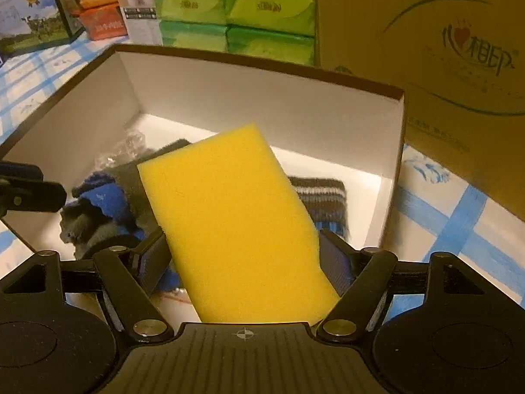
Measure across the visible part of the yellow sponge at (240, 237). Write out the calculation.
Actual size ≈ 6.1 cm
Opposite edges: (175, 264), (306, 211)
Size in pixels = √((306 - 175)² + (264 - 211)²) = 141 px
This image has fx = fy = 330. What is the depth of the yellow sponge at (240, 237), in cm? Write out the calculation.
Depth = focal length × actual size / size in pixels = 330 × 6.1 / 141 = 14.3 cm
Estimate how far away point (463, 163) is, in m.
0.295
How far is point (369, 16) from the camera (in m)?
0.294
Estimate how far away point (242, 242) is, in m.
0.131
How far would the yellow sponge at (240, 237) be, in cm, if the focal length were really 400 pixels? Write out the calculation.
Depth = focal length × actual size / size in pixels = 400 × 6.1 / 141 = 17.3 cm
